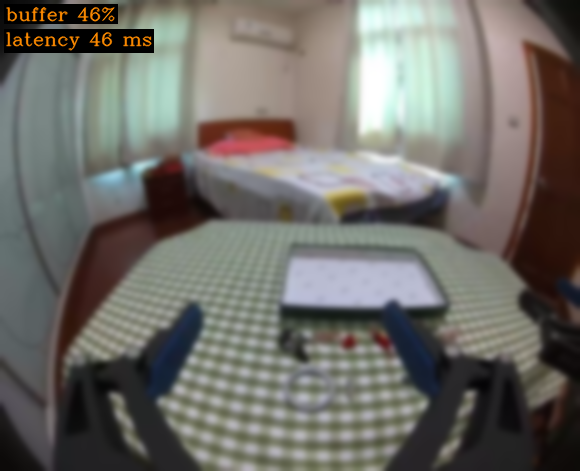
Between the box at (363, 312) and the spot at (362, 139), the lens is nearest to the box at (363, 312).
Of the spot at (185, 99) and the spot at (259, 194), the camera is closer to the spot at (259, 194).
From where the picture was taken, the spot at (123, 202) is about 1.9 meters away.
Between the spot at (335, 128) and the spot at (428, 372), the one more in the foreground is the spot at (428, 372).
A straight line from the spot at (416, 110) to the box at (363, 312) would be 1.9 meters long.
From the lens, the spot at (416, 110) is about 1.4 meters away.
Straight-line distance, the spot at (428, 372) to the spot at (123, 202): 2.7 meters.
